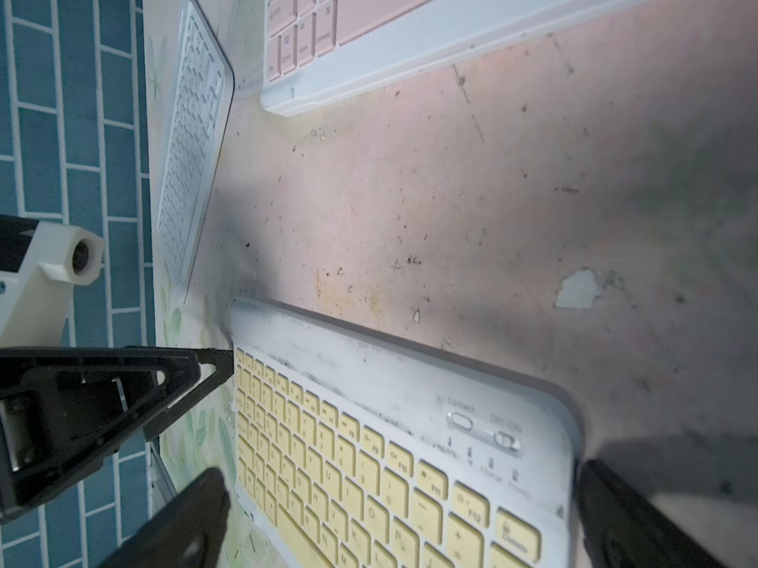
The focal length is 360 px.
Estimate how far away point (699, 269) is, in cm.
7.8
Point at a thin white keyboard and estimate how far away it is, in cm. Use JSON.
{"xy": [203, 99], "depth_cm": 30.9}
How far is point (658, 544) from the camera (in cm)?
6.6
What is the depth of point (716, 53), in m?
0.075
